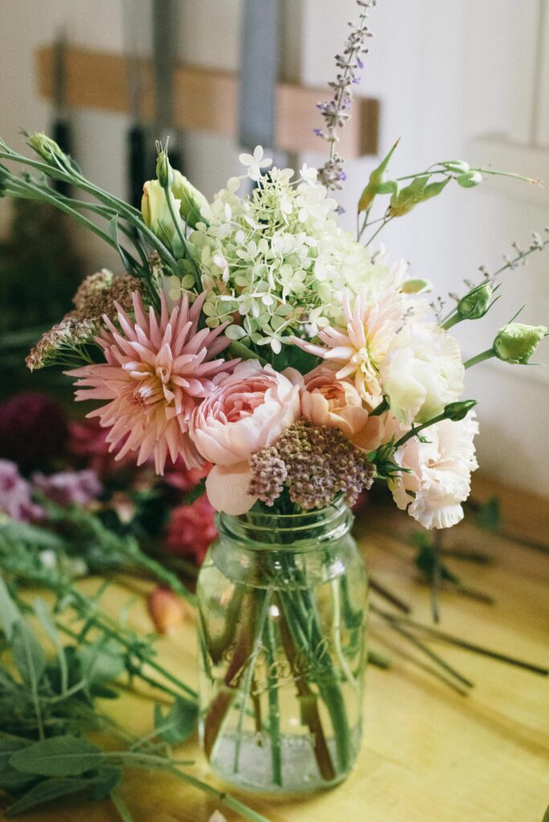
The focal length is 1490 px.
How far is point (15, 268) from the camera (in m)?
1.694
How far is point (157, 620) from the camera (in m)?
1.145
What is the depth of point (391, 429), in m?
0.831
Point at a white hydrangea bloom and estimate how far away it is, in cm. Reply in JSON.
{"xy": [280, 255], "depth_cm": 82.8}
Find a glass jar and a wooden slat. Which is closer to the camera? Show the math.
Glass jar: at (281, 649), depth ≈ 92.8 cm
Wooden slat: at (205, 101), depth ≈ 150.1 cm
Comparison: 92.8 < 150.1
Closer: glass jar
